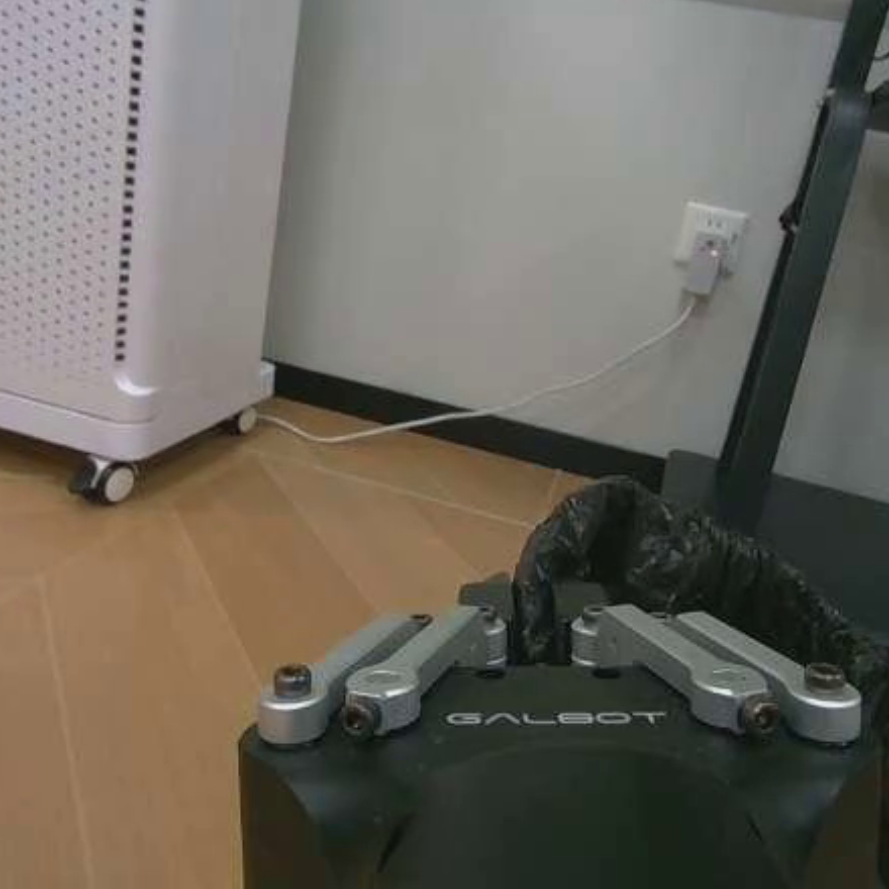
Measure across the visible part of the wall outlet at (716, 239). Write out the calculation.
Physical size ≈ 8.0 cm
Opposite edges: (681, 231), (738, 244)
Apparent size = √((738 - 681)² + (244 - 231)²) = 58 px
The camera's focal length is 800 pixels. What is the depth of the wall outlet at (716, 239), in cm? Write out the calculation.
Distance = focal length · physical size / apparent size = 800 · 8.0 / 58 = 110.3 cm
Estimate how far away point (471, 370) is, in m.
1.251
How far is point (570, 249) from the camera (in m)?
1.171
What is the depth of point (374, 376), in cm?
129.2
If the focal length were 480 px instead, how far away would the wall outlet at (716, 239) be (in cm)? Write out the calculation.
Distance = focal length · physical size / apparent size = 480 · 8.0 / 58 = 66.2 cm
